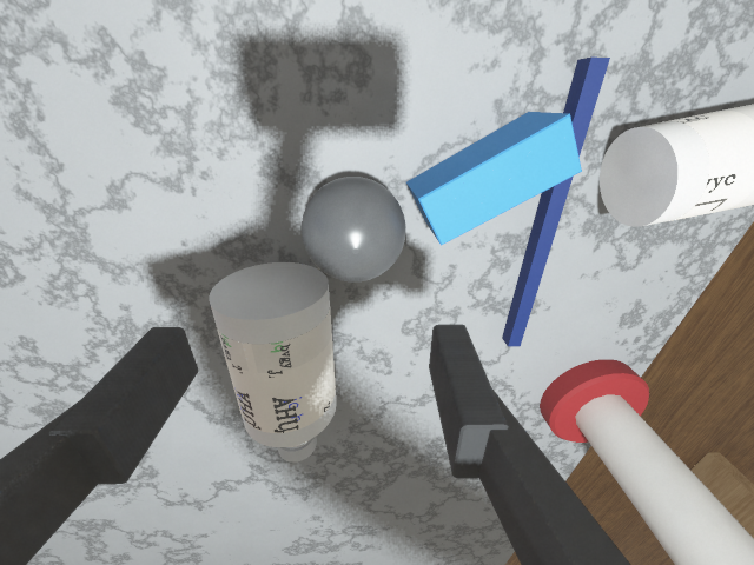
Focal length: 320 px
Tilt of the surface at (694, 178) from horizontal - 9 degrees
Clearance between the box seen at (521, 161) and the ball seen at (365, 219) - 1 centimetre
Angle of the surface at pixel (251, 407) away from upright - 61 degrees
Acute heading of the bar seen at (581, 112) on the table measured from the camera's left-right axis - 88 degrees
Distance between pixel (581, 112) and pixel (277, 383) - 22 centimetres
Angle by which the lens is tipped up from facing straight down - 30 degrees
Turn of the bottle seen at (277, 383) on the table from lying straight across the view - 89 degrees
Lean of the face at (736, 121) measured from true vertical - 28 degrees
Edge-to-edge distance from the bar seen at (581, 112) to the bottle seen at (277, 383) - 14 centimetres
